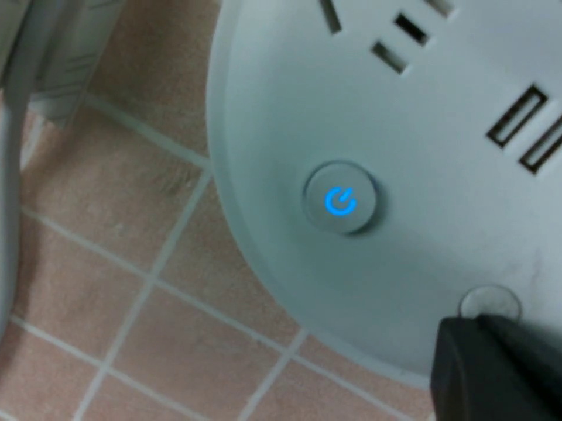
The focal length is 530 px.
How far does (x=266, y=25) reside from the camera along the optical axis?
0.113 meters

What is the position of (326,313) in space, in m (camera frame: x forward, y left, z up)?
(0.132, -0.011, -0.026)

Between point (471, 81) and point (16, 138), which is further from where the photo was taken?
point (16, 138)

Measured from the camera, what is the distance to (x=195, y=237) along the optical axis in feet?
0.506

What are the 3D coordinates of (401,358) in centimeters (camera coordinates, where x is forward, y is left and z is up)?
(13.3, -3.0, -3.7)

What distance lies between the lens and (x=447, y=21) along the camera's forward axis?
10.7cm

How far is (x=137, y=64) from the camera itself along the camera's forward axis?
13.7cm

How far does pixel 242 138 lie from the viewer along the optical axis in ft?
0.395

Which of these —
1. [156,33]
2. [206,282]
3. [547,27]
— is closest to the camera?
[547,27]

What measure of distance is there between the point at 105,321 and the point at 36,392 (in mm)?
43

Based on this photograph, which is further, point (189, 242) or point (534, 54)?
point (189, 242)

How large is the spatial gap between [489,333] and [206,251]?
0.080m

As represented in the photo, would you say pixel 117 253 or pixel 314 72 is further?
pixel 117 253

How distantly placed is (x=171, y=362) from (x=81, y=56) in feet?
0.324

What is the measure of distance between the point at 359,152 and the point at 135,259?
7.8 cm

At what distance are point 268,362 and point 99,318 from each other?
0.183 feet

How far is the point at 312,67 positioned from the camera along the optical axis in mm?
113

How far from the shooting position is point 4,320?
0.553 feet

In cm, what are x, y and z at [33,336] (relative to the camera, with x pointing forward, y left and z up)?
(17.3, 8.1, -4.2)

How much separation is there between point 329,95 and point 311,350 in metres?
0.086

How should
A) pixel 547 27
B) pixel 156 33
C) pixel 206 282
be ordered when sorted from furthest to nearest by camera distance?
1. pixel 206 282
2. pixel 156 33
3. pixel 547 27

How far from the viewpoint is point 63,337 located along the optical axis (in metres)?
0.172

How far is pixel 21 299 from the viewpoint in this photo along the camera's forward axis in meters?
0.168
